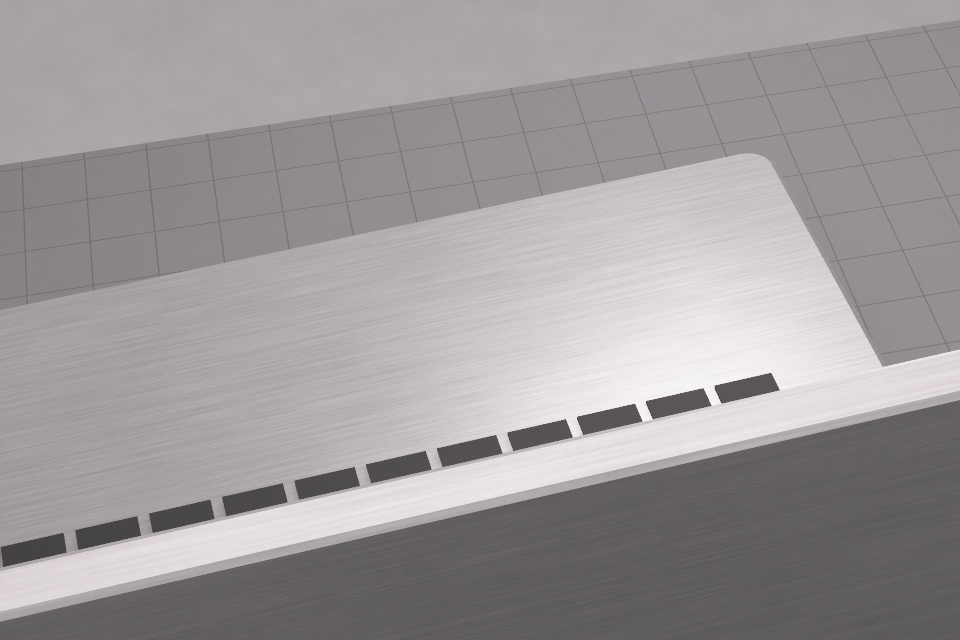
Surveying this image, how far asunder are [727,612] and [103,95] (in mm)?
1538

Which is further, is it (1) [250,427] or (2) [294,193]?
(2) [294,193]

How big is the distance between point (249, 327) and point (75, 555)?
30.6 centimetres

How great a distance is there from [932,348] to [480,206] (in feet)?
0.464

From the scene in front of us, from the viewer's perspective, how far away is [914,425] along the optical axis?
0.320m

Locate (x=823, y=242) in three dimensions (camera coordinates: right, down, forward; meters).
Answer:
(0.100, -0.023, 0.636)

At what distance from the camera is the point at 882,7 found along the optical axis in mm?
1870

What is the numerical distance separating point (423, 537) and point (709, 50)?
5.137 feet

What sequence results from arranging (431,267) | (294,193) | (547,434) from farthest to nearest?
(294,193) → (431,267) → (547,434)

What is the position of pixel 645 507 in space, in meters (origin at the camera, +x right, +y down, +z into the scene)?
(0.024, 0.027, 0.320)

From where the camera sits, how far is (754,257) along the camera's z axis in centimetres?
61.6

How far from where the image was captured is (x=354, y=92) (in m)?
1.825

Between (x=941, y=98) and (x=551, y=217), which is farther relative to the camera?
(x=941, y=98)

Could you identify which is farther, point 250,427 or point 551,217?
point 551,217

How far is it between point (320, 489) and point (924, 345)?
0.174m

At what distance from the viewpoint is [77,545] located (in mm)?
553

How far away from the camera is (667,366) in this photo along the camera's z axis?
58.7 centimetres

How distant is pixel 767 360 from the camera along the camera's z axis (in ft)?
1.925

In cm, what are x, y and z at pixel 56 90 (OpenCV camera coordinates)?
(-35.9, -19.4, 184.8)

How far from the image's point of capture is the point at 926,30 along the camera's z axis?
70.4 centimetres

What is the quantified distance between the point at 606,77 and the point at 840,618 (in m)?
0.342

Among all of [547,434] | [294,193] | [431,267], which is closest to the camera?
[547,434]

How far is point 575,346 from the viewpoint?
0.594 meters
